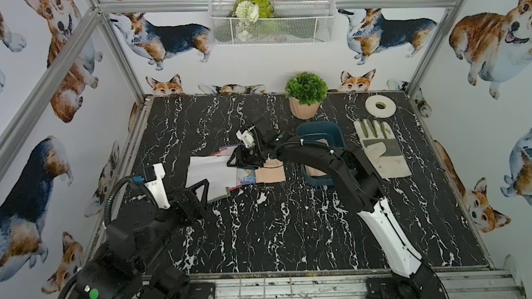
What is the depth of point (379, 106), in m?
1.190
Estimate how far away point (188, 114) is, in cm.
117.8
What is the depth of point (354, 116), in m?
1.162
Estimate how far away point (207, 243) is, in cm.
84.7
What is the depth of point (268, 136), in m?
0.838
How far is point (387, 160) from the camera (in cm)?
102.4
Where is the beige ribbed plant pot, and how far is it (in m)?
(301, 112), 1.103 m
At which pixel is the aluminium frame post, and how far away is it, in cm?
(131, 78), 115.4 cm
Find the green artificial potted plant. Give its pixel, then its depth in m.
(310, 89), 1.016 m
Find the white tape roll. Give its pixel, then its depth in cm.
(370, 106), 119.4 cm
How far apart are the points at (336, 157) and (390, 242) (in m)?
0.226
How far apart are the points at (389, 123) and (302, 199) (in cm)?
49.0
